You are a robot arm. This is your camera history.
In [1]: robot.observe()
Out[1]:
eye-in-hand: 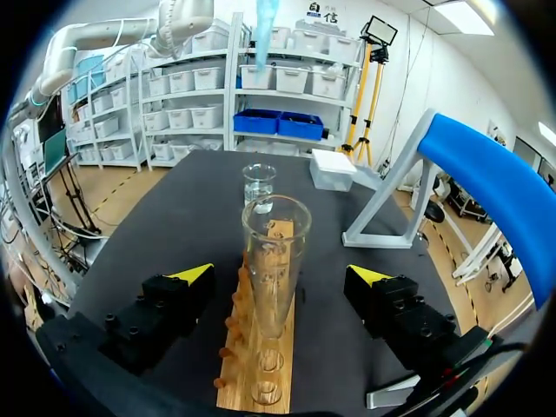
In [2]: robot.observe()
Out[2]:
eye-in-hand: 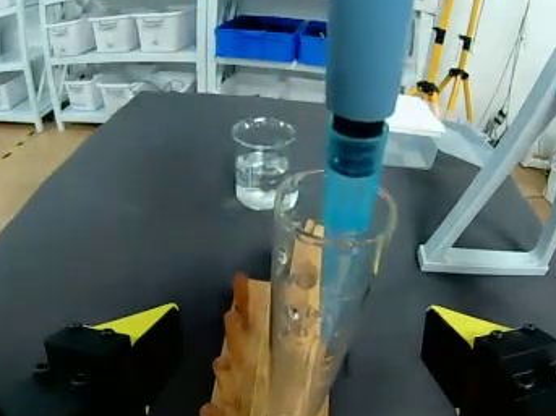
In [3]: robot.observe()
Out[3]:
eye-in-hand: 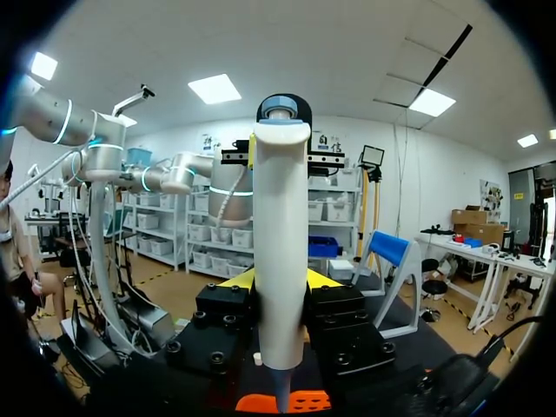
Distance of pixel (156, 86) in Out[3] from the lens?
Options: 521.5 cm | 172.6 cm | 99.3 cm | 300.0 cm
172.6 cm
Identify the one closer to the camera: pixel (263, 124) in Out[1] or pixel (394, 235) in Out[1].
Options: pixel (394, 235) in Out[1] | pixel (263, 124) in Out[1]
pixel (394, 235) in Out[1]
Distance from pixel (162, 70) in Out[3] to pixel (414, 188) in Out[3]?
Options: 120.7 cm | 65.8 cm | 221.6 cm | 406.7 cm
406.7 cm
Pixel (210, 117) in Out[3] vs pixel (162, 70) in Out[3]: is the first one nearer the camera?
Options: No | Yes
No
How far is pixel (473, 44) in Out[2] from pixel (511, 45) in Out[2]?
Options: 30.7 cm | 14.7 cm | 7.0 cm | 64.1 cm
30.7 cm
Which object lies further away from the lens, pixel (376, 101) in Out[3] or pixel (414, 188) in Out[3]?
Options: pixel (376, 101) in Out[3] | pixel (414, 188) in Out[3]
pixel (414, 188) in Out[3]
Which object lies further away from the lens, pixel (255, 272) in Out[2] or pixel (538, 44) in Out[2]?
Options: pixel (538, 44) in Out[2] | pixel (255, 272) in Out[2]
pixel (538, 44) in Out[2]
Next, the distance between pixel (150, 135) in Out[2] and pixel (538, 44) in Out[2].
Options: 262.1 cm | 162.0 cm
262.1 cm
